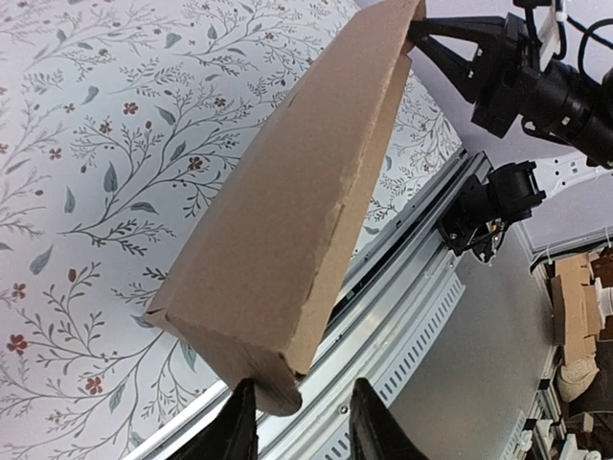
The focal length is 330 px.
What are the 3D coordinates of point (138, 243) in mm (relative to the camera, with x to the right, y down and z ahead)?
(-149, 17, 270)

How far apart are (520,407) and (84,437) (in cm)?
71.0

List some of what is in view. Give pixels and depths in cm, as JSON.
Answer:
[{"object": "metal rail", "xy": [412, 307], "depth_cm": 40.5}]

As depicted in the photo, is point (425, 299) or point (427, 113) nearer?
point (425, 299)

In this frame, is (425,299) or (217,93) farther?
(425,299)

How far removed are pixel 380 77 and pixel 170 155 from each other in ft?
0.817

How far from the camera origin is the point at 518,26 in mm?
177

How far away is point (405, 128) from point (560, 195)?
403 mm

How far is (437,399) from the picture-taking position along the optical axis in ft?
1.254

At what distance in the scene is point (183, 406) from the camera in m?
0.245

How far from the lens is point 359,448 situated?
0.257 feet

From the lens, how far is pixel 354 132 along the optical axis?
105mm

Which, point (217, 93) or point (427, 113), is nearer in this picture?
point (217, 93)

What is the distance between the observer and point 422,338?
398 millimetres

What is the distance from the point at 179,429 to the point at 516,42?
1.320 ft

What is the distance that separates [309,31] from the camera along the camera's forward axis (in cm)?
47.8

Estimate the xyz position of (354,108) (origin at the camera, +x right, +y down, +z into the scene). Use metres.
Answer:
(0.019, -0.043, 0.115)

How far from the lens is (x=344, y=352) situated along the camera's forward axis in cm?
33.8
